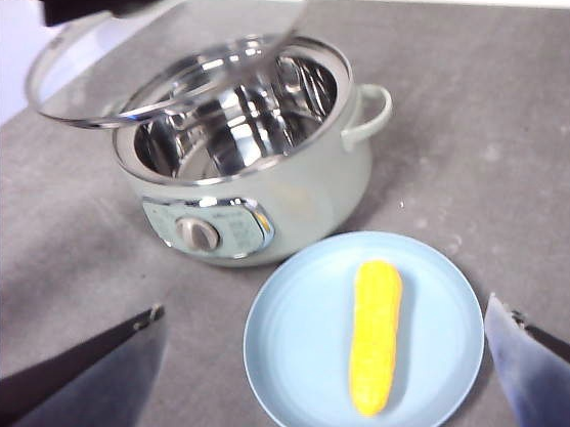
Q: is the yellow corn @ (x=379, y=287) over 6.5 centimeters wide
Reply YES or NO.
A: NO
